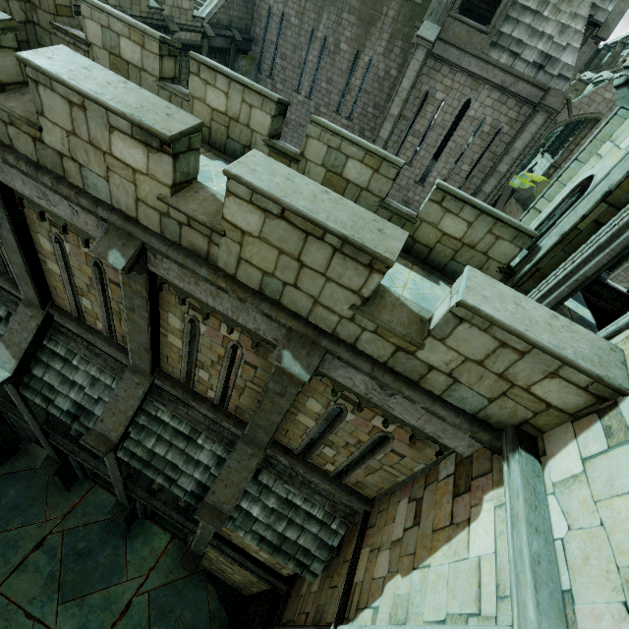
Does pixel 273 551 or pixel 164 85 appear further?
pixel 273 551

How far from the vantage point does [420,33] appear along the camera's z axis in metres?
14.9

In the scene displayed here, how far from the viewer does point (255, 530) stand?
790 centimetres

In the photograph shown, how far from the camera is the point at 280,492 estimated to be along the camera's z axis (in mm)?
7844

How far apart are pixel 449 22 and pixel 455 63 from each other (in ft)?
5.44

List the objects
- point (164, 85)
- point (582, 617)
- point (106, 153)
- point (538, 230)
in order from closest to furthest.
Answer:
point (582, 617) → point (106, 153) → point (164, 85) → point (538, 230)

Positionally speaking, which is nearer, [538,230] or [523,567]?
[523,567]

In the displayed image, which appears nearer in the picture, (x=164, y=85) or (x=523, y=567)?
(x=523, y=567)

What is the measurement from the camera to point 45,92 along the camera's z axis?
4008mm

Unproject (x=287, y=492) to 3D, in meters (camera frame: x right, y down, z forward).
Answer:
(-0.67, 4.44, 7.82)

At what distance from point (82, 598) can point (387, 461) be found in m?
14.1

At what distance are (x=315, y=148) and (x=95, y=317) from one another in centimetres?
634

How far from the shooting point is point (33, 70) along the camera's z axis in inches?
153

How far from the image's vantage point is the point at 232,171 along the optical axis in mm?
3576

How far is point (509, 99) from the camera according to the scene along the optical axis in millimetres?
15672

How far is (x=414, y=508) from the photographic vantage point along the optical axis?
19.2 feet

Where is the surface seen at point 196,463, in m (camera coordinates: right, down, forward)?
(-3.02, 3.80, 8.03)

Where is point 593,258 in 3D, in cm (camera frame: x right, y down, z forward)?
(451, -90, 509)

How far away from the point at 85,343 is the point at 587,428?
1024 cm

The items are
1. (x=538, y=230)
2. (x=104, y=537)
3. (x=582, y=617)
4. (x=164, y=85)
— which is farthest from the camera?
(x=104, y=537)

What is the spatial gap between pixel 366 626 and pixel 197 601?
11607 millimetres

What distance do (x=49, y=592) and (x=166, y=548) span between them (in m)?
3.95

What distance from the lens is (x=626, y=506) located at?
107 inches
